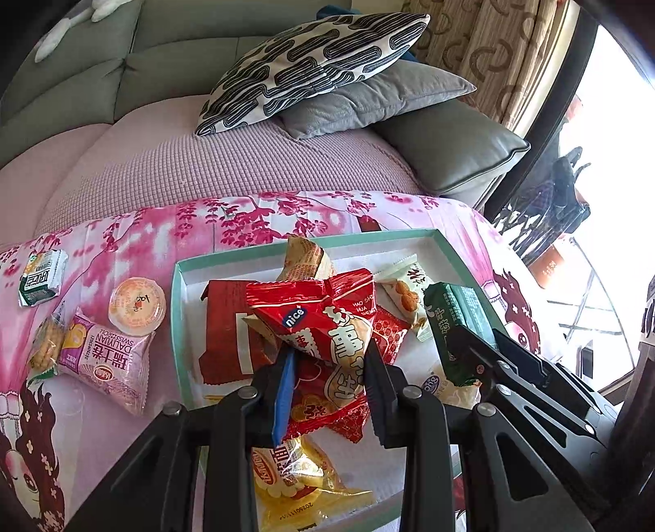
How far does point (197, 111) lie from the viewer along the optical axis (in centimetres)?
40.1

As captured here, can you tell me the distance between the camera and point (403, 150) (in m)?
0.451

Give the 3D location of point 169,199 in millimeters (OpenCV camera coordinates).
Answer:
(-202, -107, 266)

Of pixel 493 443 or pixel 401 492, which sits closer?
pixel 493 443

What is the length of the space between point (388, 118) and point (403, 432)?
1.874 feet

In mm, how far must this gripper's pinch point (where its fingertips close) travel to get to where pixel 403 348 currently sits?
110

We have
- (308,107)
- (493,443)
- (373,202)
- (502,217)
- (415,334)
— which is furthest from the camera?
(502,217)

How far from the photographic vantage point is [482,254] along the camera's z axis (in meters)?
0.334

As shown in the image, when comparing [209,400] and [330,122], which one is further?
[330,122]

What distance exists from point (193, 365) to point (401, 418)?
15.4cm

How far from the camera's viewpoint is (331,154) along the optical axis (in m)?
0.377

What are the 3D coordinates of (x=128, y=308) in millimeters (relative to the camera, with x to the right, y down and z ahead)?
(-146, 20, 143)

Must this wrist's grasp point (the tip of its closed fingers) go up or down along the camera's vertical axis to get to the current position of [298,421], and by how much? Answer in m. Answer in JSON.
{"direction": "down", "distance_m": 0.033}

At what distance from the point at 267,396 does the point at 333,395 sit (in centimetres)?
4.1

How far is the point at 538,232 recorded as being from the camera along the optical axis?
85.5cm

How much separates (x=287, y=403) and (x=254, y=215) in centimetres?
22.1

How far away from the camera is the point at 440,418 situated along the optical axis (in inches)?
2.43

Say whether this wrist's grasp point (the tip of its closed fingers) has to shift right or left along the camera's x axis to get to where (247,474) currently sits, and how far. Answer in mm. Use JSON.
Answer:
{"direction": "left", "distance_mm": 19}

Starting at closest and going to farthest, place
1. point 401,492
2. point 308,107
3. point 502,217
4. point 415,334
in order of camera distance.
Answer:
point 401,492 → point 415,334 → point 308,107 → point 502,217

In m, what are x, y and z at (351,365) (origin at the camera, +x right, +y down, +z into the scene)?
(0.011, 0.036, 0.105)

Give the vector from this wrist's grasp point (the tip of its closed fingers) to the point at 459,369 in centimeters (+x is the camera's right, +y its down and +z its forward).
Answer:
(8.5, 2.1, 0.6)

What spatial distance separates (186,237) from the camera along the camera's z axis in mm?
224

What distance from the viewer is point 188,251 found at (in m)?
0.217

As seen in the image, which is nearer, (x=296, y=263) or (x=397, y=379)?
(x=397, y=379)

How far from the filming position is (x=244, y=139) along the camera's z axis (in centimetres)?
34.1

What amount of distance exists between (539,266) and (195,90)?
143.7cm

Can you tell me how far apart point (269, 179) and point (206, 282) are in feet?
0.599
